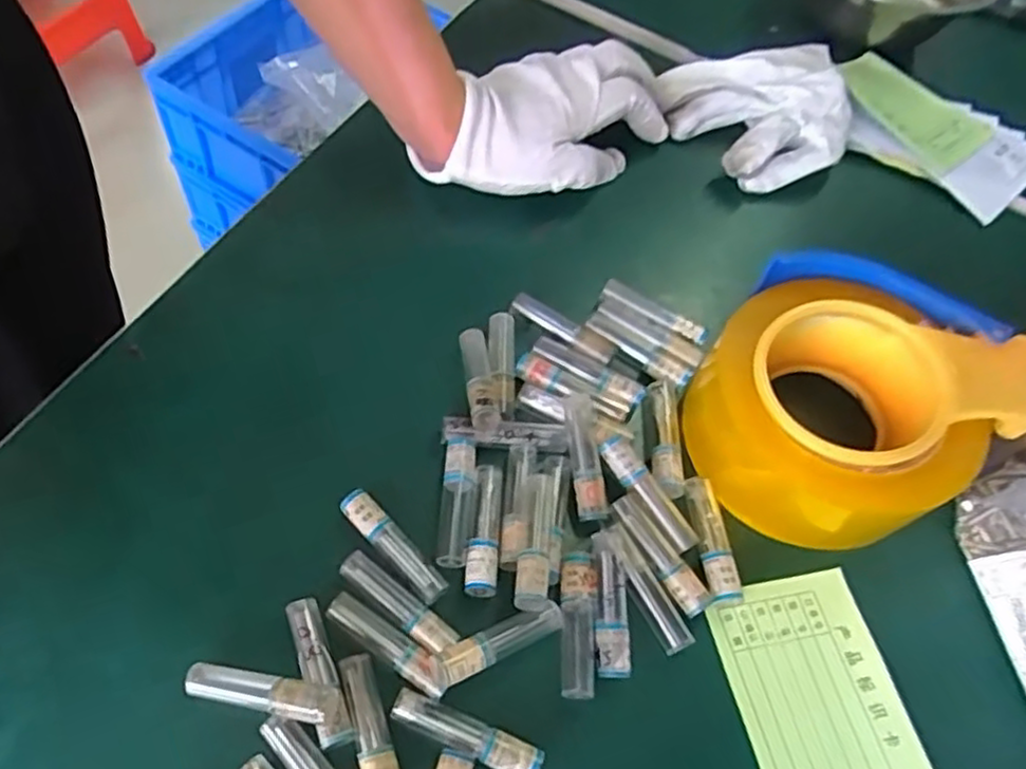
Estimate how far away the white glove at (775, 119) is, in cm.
43.6
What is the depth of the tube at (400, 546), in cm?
31.4
